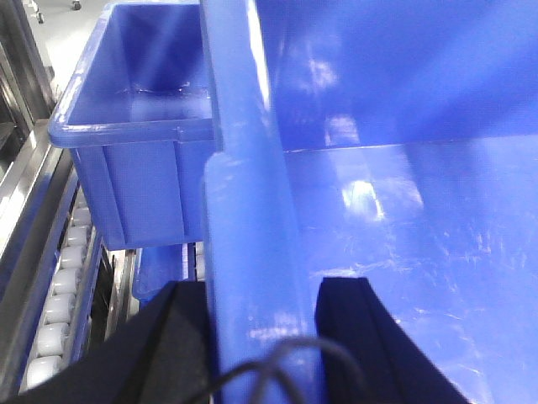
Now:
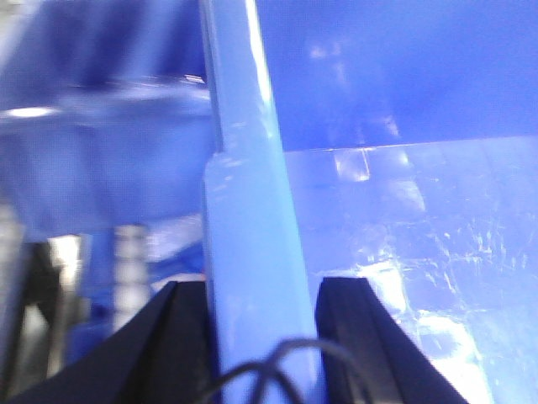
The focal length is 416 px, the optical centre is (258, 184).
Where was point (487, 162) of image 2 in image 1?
[486, 162]
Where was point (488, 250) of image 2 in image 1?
[488, 249]
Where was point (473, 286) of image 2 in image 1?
[472, 288]
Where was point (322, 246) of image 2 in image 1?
[321, 247]
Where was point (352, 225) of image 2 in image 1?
[351, 226]
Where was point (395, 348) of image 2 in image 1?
on the gripper
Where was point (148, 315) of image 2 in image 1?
on the gripper
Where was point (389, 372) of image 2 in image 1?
on the gripper
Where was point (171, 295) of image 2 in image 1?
on the gripper
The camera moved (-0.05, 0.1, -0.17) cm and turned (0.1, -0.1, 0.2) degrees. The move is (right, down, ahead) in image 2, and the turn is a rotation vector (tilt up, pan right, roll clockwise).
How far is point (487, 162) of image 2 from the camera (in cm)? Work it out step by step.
Match in image 1: (486, 162)
Lens distortion: small
Without the rotation = (486, 162) rotated by (-0.1, 0.1, -0.2) degrees = (487, 162)
Disparity in x = 487 - 487 = 0 px, too small to triangulate
Depth ≈ 33.9 cm
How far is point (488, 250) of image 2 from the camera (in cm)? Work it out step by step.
Match in image 1: (488, 249)
Lens distortion: small
Without the rotation = (488, 249) rotated by (-0.1, 0.1, -0.2) degrees = (489, 249)
Disparity in x = 489 - 488 = 1 px, too small to triangulate
Depth ≈ 30.2 cm
